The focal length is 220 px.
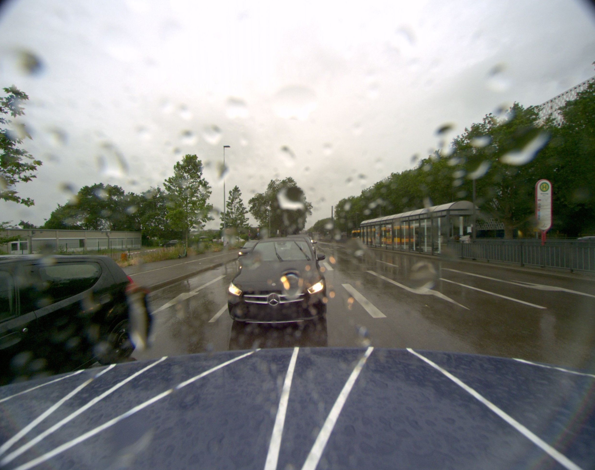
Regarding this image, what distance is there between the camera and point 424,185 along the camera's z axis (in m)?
36.9

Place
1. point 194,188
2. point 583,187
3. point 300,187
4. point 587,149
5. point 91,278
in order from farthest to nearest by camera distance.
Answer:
point 300,187
point 583,187
point 587,149
point 194,188
point 91,278

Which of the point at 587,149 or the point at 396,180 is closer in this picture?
the point at 587,149

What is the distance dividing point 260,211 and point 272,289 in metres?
58.5

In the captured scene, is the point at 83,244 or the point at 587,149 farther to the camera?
the point at 83,244

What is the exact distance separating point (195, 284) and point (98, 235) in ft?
164

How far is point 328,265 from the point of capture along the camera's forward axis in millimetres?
11833

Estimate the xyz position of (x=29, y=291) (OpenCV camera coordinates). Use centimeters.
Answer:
(-323, 68, 263)

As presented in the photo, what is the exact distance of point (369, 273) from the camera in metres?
9.09

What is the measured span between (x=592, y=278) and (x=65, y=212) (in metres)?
82.8

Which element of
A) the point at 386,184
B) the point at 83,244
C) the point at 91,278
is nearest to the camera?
the point at 91,278

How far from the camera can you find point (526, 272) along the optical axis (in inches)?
306

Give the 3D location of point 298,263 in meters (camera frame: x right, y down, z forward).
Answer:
(0.03, 0.74, 5.58)

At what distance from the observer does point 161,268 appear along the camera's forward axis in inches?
455

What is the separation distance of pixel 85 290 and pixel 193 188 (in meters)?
18.7

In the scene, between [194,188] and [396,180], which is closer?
[194,188]

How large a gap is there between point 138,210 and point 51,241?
24.0 meters

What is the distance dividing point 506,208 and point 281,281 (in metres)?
45.6

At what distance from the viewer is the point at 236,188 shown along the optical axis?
3007 cm

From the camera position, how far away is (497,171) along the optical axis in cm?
2805

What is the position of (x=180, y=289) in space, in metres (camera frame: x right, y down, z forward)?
(-4.04, 1.87, 7.51)

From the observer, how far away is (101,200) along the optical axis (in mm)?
53790

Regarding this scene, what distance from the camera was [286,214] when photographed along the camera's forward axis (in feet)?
185
